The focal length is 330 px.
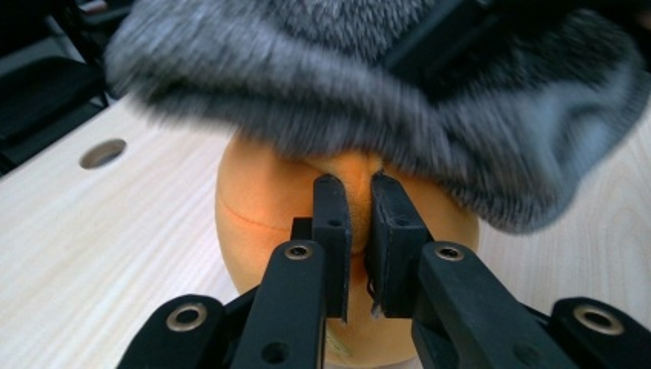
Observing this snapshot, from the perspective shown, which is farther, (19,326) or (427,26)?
(19,326)

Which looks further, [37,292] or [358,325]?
[37,292]

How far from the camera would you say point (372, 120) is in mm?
105

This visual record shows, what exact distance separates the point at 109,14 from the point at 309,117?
1617 millimetres

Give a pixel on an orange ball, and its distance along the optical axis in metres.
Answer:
[264, 220], 0.103 metres

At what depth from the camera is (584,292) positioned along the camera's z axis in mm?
185

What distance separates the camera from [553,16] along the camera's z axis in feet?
0.283

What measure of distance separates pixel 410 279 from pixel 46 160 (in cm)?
44.5

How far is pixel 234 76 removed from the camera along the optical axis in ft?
0.318

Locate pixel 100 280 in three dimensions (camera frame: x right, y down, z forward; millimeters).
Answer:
(-164, 70, 241)

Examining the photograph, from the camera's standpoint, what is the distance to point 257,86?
0.099 meters

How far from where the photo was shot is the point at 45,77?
1156 millimetres

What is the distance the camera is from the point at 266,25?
0.332 ft

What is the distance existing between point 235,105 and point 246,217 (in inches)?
1.38

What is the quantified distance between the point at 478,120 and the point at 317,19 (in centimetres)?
5.8

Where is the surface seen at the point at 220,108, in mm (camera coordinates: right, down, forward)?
(-33, -24, 103)

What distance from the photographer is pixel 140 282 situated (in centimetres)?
23.5

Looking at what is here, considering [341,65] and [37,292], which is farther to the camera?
[37,292]
